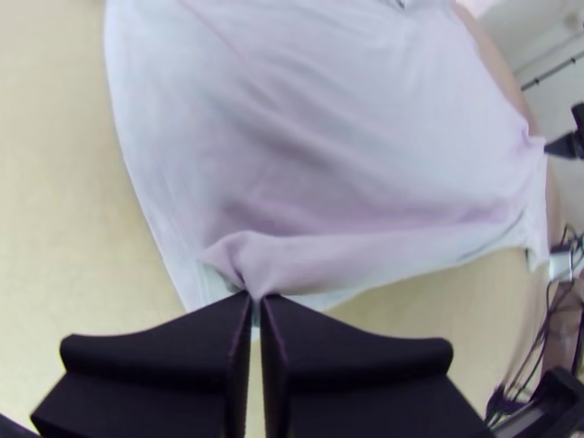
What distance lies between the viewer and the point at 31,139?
120 millimetres

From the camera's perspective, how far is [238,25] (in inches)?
7.60

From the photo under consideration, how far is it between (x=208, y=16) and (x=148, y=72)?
0.264 ft

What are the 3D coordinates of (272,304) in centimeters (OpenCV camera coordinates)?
(-0.5, 2.6, 8.3)

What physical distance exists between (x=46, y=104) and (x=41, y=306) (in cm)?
13.8

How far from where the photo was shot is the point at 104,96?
5.70 inches

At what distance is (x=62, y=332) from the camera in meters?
0.112

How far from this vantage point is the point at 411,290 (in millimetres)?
209

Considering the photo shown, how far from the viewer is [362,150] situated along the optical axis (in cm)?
20.9

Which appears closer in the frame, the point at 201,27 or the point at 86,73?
the point at 86,73

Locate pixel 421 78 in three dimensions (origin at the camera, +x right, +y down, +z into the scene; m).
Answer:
(0.152, -0.158, 0.266)

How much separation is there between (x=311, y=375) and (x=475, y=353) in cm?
31.7

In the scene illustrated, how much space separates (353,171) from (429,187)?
8.3 cm

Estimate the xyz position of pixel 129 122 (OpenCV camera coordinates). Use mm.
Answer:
(-101, -62, 149)

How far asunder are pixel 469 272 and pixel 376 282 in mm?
135

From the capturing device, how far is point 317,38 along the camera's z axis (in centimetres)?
22.3

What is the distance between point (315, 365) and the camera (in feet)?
0.126

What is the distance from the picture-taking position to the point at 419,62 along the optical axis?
0.274 metres

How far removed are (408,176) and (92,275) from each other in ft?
0.787

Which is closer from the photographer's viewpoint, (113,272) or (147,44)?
(113,272)
